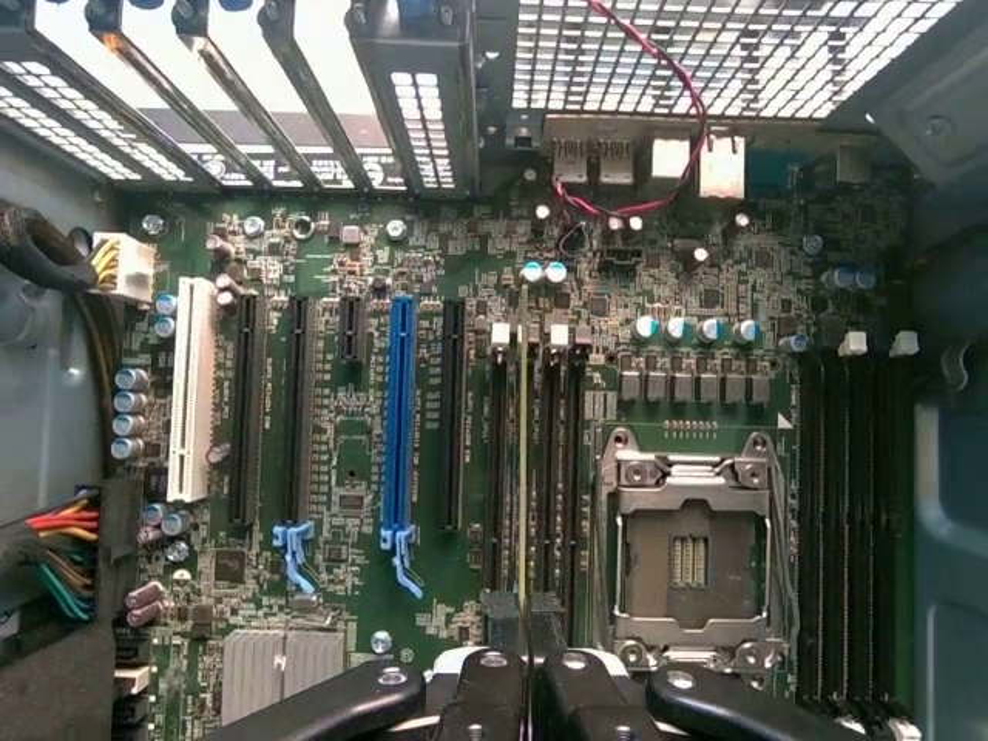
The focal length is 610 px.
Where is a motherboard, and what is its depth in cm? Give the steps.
Location: (403, 412)
Edge pixels: (128, 472), (885, 429)
Size in the image = sqrt((885 - 128)^2 + (472 - 429)^2) = 758 px
Real size ≈ 30.6 cm
Distance = focal length * real size / size in the image = 610 * 30.6 / 758 = 24.6 cm
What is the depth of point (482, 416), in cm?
24.6
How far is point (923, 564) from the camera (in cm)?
23.9
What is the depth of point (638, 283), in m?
0.249
